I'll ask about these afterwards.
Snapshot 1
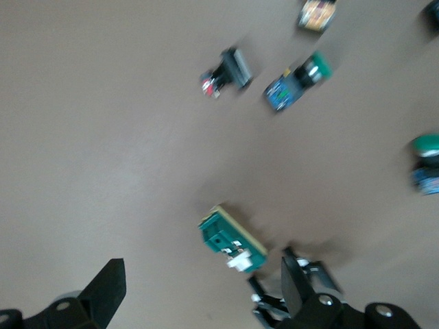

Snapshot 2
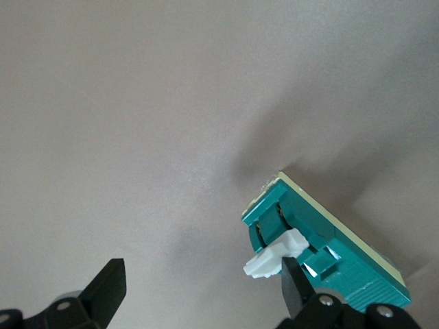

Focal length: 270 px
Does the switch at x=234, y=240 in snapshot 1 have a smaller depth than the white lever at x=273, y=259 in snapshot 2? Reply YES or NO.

NO

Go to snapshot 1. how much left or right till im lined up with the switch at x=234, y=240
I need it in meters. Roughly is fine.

0.03 meters right

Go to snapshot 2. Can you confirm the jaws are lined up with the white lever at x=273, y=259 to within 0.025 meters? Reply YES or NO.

NO

